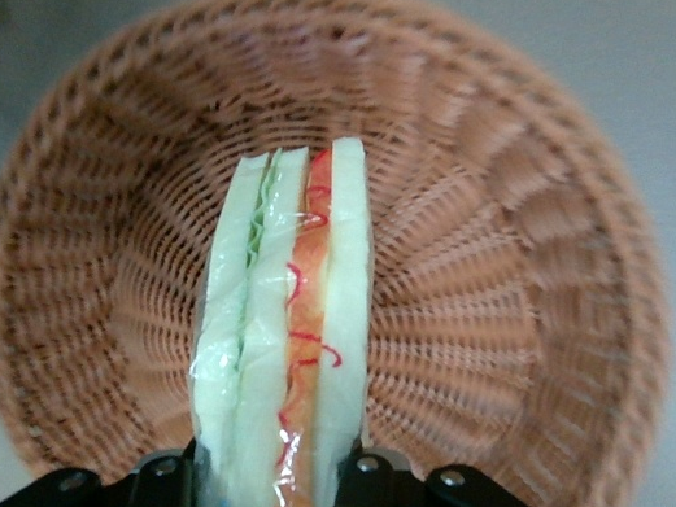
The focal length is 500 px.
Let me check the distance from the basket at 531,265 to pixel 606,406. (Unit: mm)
approximately 65mm
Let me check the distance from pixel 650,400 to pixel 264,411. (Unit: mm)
approximately 150mm
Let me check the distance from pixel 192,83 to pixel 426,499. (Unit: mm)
approximately 184mm
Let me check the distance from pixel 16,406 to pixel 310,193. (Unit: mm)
approximately 189mm
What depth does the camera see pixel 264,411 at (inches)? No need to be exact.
approximately 5in
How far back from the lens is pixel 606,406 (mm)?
approximately 199mm
